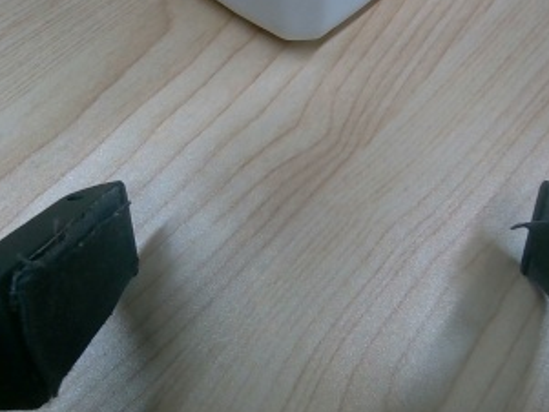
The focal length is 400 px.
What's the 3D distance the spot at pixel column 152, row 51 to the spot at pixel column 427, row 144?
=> 0.090m
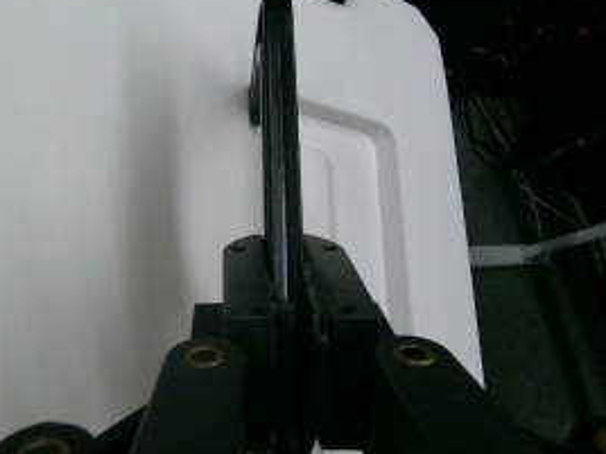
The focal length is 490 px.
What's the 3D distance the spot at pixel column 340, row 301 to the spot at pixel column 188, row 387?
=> 0.030m
